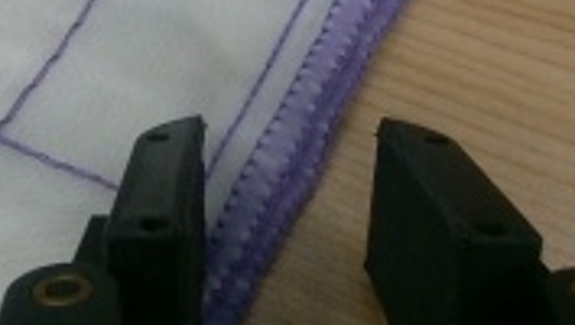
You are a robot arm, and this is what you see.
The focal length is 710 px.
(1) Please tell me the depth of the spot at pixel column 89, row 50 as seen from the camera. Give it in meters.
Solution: 0.127 m
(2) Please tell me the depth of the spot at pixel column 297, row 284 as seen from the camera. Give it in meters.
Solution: 0.112 m
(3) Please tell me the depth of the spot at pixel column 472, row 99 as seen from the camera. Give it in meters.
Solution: 0.129 m
